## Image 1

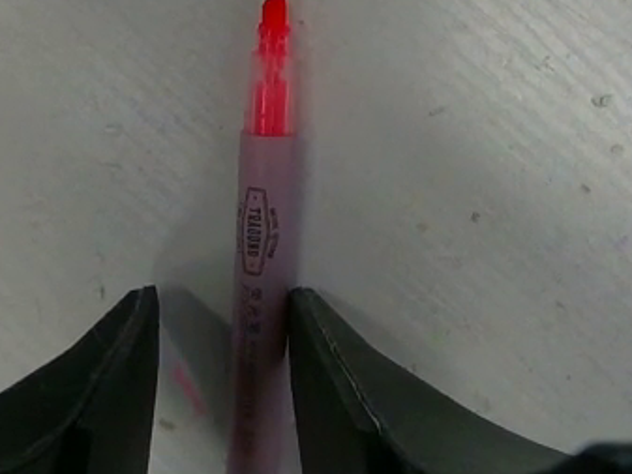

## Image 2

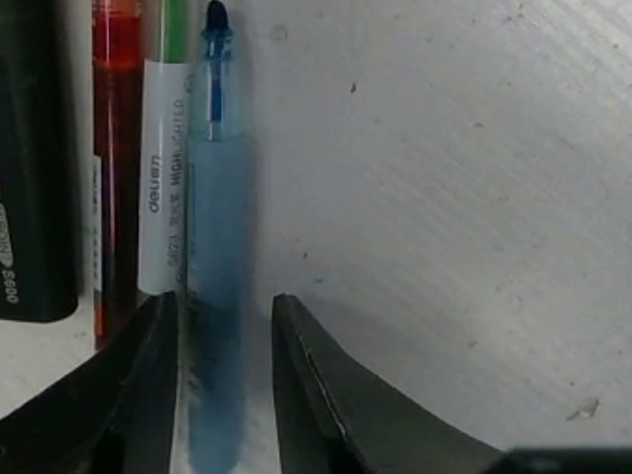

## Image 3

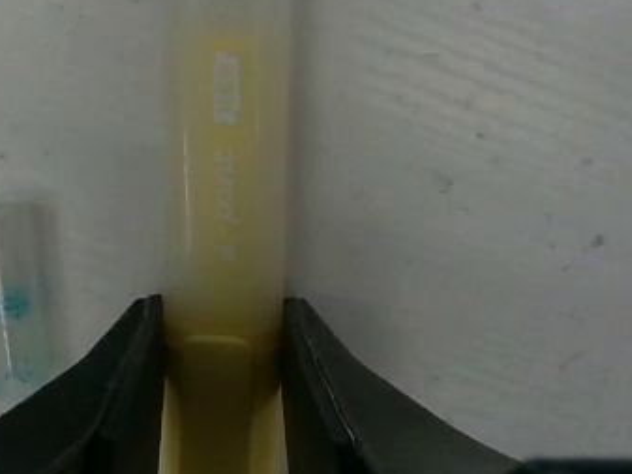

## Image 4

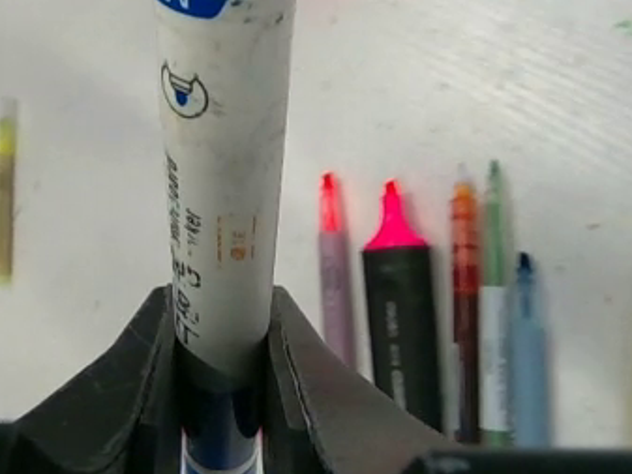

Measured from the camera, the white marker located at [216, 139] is 8 cm away.
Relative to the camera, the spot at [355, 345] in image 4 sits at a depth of 30 cm.
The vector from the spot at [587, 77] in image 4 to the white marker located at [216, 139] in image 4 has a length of 22 cm.
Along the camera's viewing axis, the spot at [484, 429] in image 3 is 16 cm out.
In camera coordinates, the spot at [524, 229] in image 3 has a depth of 15 cm.
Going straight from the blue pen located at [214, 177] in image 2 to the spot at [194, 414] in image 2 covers 5 cm.
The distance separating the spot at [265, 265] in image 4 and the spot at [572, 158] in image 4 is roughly 19 cm.
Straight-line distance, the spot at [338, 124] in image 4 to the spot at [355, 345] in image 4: 9 cm.
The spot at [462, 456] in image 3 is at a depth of 8 cm.
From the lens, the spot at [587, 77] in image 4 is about 26 cm away.
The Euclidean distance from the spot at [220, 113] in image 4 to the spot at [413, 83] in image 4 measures 23 cm.
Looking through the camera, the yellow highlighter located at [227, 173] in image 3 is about 13 cm away.
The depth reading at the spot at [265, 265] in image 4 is 10 cm.
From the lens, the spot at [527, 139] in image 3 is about 15 cm away.
